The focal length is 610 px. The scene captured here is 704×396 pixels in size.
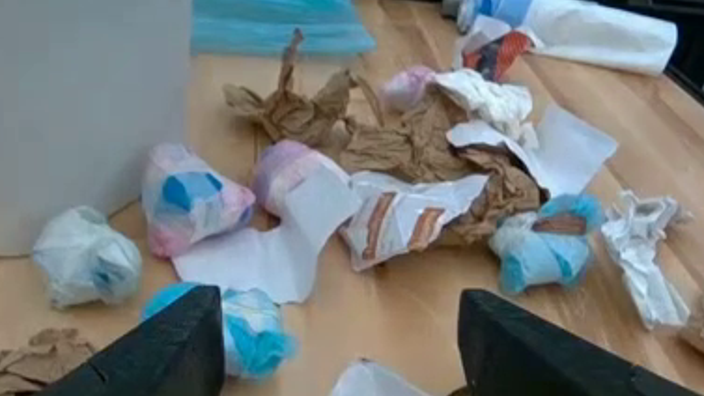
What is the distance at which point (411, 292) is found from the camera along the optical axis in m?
0.296

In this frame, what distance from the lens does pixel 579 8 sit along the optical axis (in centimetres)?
59.6

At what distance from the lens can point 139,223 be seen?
308 millimetres

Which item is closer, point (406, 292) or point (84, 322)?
point (84, 322)

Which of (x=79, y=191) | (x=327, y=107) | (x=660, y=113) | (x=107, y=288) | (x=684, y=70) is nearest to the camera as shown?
(x=107, y=288)

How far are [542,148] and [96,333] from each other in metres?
0.307

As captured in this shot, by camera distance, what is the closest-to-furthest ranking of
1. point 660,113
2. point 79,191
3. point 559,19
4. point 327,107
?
point 79,191 < point 327,107 < point 660,113 < point 559,19

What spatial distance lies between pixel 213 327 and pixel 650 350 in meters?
0.259

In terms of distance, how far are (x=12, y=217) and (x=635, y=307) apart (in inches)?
11.89

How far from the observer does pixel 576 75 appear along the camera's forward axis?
56.8 centimetres

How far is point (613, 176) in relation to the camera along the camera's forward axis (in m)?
0.419

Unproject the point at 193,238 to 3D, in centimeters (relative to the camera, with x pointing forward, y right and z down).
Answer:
(28.8, -7.7, 2.0)

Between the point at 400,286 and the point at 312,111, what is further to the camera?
the point at 312,111

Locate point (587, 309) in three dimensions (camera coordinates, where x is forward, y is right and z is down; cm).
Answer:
(30.6, 11.4, 5.5)

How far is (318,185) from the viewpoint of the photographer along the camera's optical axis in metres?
0.304

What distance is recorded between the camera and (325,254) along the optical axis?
0.308m

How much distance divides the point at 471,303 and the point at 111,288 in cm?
18.9

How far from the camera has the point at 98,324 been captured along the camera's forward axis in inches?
9.79

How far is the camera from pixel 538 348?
0.082 m

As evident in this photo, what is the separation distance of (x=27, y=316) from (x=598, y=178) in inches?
13.75

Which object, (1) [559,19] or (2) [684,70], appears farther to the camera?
(2) [684,70]

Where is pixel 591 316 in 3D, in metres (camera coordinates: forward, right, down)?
(0.303, 0.115, 0.058)

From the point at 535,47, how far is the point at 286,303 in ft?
1.407
